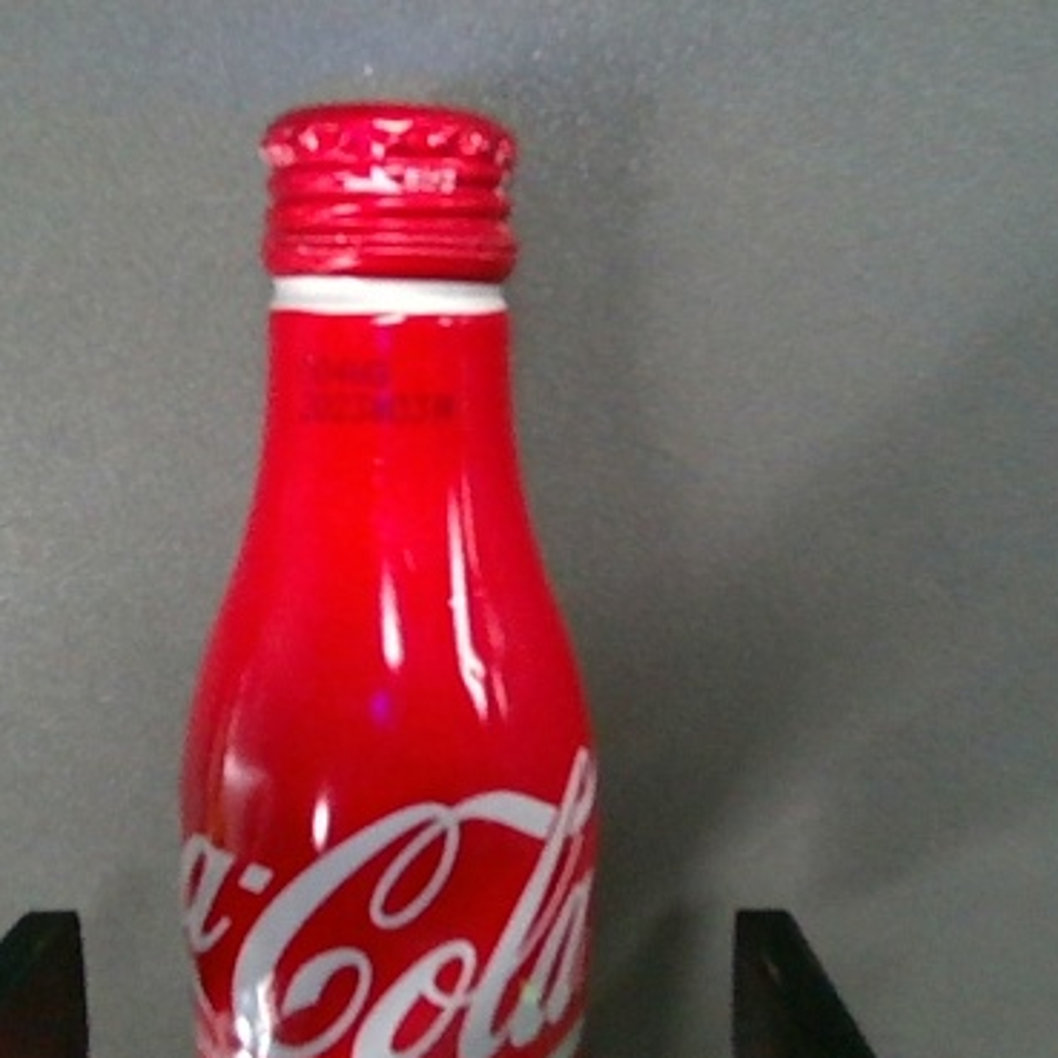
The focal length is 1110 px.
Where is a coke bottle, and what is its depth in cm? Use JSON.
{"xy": [388, 838], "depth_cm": 11.0}
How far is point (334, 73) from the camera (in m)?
0.15
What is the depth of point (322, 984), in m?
0.11
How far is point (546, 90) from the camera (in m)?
0.15
